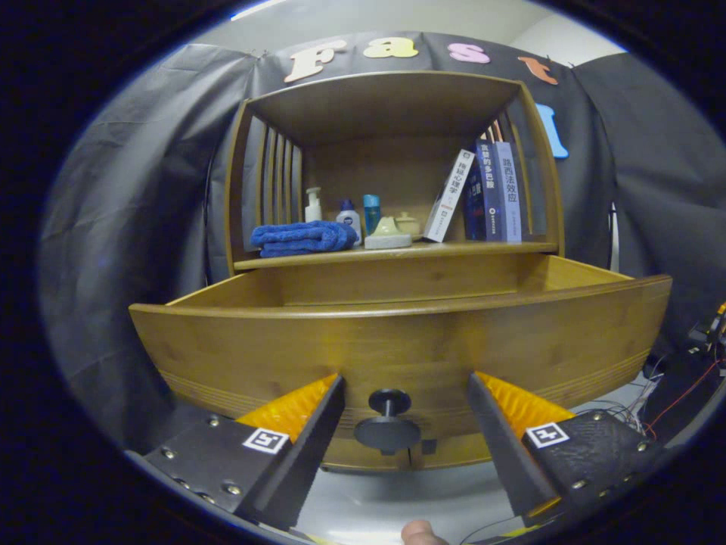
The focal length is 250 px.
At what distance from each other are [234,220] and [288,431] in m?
0.401

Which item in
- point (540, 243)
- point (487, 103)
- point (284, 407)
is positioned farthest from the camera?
point (487, 103)

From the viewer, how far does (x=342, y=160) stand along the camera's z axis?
674mm

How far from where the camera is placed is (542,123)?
27.0 cm

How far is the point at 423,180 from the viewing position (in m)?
0.653

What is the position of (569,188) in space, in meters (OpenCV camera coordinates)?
(0.733, -0.375, 0.622)

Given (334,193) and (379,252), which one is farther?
(334,193)

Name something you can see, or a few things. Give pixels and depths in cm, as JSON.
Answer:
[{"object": "wooden drawer", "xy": [401, 341], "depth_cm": 13.6}, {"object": "countertop", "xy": [393, 255], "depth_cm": 34.0}, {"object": "folded blue towel", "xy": [304, 238], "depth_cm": 41.3}]

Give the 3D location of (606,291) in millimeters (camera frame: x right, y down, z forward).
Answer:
(170, 14, 111)

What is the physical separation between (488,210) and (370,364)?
459 mm

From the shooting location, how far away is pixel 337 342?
0.142m

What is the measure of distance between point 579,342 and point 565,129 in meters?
1.074

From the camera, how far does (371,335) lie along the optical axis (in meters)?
0.138

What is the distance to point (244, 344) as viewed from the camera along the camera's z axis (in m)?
0.154

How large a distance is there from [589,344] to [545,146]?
368 millimetres

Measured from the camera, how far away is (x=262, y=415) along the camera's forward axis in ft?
0.299

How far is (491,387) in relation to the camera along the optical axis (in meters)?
0.111

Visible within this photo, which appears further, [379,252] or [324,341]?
[379,252]
